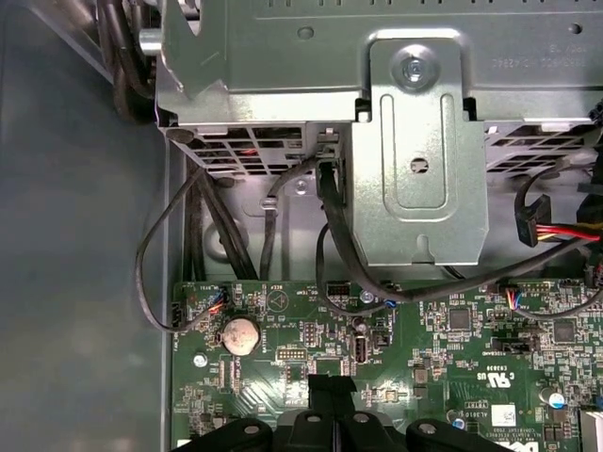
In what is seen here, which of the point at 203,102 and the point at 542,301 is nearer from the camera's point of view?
the point at 203,102

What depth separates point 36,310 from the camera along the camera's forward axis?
111mm

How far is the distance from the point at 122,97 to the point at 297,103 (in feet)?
0.23

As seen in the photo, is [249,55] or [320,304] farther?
[320,304]

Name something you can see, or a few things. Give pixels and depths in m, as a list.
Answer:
- metal drive cage [415,141]: 0.134 m

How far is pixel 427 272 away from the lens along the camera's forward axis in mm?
222

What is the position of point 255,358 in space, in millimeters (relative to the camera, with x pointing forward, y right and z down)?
(210, -26, 72)

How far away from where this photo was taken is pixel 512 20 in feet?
0.45

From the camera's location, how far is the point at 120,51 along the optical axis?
0.12m

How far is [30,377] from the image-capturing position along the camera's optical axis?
4.27 inches

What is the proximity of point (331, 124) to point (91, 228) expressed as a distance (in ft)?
0.33

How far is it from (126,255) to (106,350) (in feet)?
0.14

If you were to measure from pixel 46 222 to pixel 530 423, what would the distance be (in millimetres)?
249

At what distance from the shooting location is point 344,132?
14.4 cm

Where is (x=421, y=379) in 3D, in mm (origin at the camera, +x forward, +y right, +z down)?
(205, 66, 82)

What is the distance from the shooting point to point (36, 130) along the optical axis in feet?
0.36

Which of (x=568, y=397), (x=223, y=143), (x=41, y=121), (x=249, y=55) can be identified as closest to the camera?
(x=41, y=121)

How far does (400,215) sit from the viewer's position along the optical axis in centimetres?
13.2
